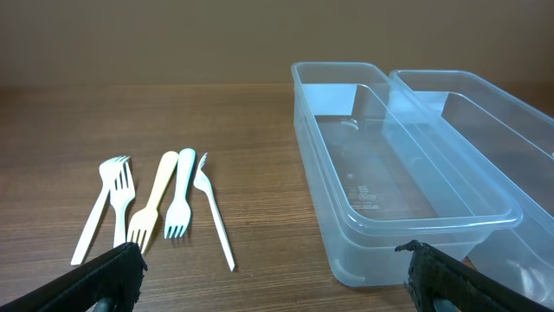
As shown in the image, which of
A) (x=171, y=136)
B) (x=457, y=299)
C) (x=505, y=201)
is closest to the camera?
(x=457, y=299)

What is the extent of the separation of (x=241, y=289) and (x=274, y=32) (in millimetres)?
469

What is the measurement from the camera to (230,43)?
553 mm

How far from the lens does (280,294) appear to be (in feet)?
0.802

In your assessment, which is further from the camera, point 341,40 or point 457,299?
point 341,40

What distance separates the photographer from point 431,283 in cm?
8.2

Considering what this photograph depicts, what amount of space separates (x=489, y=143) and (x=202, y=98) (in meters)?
0.475

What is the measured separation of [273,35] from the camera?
0.552 metres

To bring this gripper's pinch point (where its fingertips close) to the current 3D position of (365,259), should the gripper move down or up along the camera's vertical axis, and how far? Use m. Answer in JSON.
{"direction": "down", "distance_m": 0.046}

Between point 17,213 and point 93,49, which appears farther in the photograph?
point 93,49

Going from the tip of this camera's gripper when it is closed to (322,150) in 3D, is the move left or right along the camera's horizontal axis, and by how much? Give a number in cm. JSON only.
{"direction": "right", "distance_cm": 4.0}

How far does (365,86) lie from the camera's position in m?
0.442

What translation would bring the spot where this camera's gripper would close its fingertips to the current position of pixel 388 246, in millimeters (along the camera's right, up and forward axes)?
(80, -31, 105)

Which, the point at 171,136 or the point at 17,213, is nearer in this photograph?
the point at 17,213

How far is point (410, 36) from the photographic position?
578mm

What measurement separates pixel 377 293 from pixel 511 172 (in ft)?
0.868

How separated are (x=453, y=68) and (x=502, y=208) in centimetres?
53.7

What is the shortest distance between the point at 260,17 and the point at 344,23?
163 mm

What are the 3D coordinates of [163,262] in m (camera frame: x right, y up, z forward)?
(-0.108, -0.100, 0.265)

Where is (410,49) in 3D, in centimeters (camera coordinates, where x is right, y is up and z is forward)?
(28.4, 22.8, 59.6)

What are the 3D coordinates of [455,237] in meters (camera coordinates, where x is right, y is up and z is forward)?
(0.126, -0.057, 0.197)

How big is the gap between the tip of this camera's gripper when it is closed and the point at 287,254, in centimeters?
19.1

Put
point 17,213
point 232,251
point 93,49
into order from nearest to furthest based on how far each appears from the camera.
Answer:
point 232,251, point 17,213, point 93,49

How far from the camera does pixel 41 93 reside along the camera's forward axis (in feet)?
1.767

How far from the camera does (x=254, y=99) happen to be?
54.5 centimetres

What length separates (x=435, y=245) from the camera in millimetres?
203

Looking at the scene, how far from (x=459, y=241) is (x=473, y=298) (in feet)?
0.536
